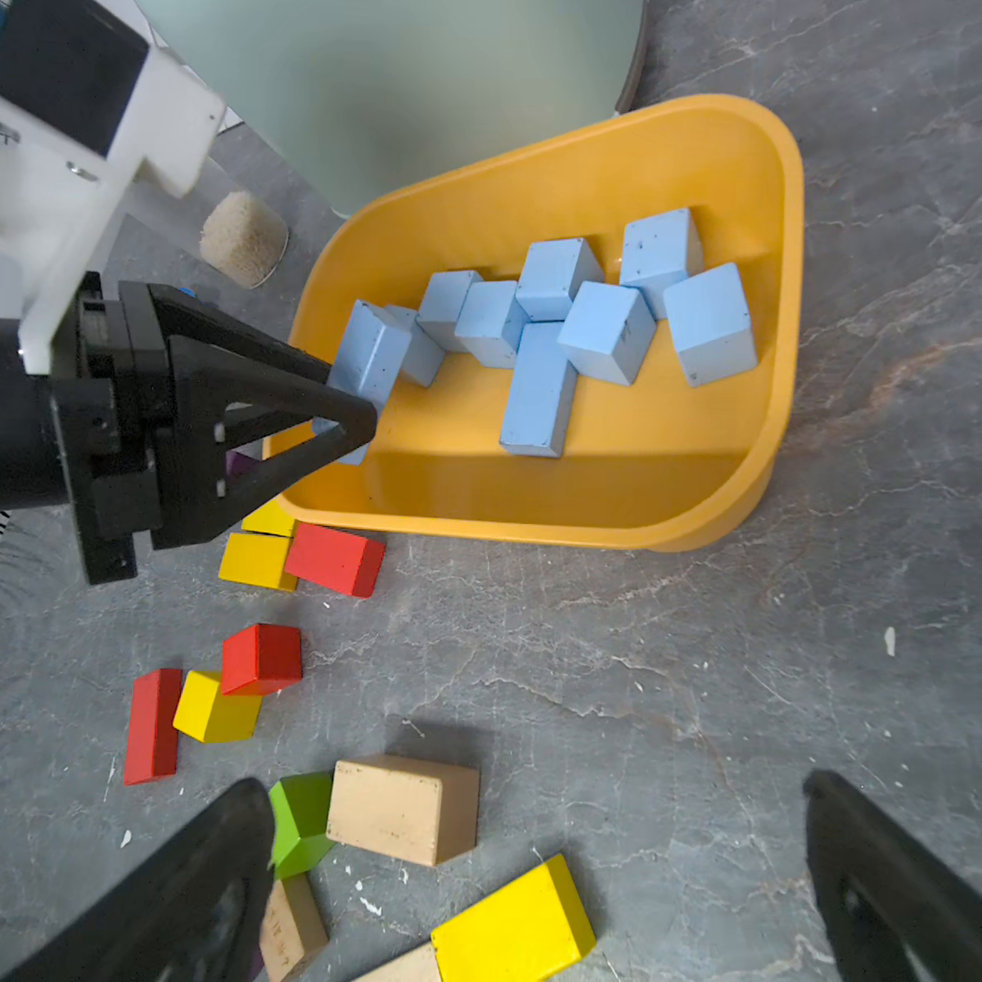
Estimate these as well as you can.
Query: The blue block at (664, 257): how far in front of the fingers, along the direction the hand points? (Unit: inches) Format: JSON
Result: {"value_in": 7.4}
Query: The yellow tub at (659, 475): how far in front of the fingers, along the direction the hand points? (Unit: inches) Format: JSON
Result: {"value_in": 6.1}
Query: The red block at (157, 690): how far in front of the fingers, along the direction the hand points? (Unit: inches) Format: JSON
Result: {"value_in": 7.6}
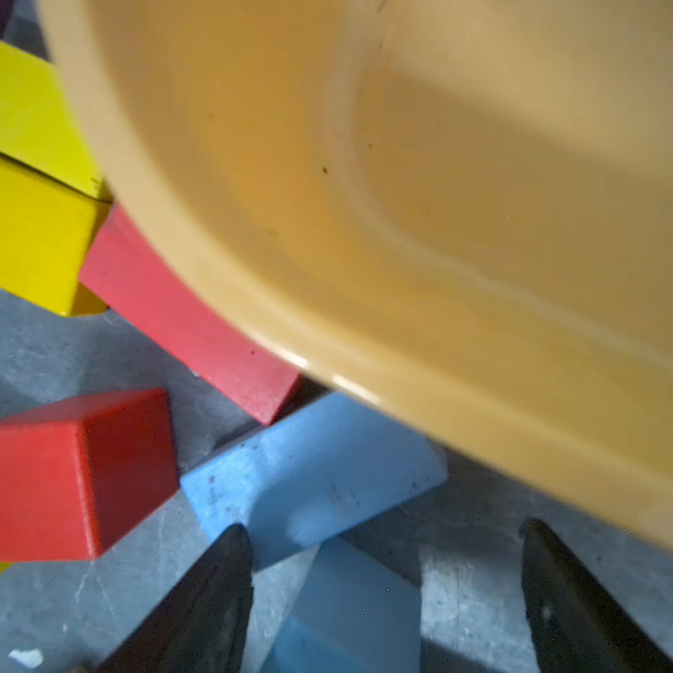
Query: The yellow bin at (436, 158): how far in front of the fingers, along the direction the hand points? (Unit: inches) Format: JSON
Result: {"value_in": 1.6}
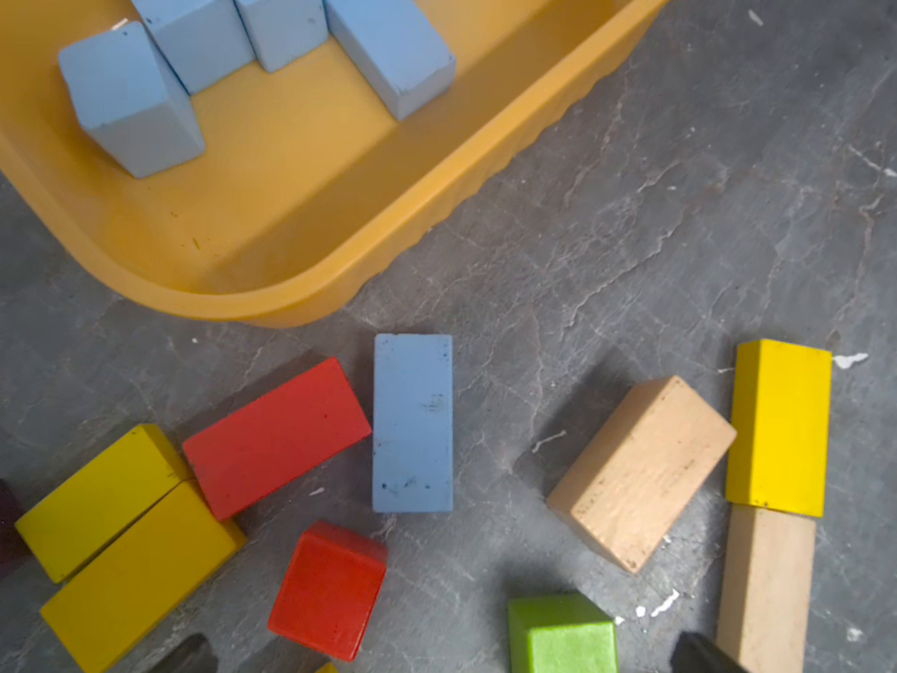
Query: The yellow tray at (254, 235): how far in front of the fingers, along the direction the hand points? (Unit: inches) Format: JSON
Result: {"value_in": 5.0}
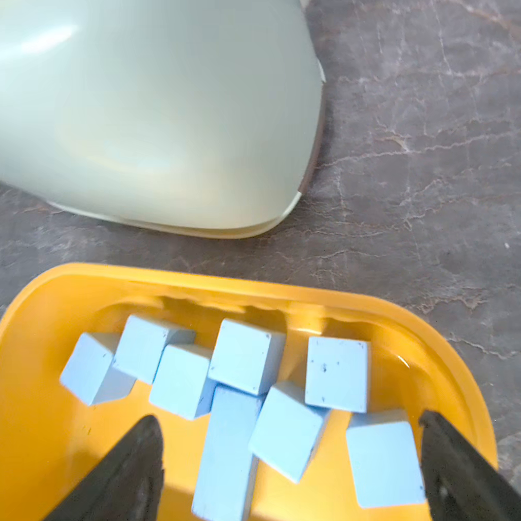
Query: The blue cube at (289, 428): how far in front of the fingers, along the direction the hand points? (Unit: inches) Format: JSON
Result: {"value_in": 1.9}
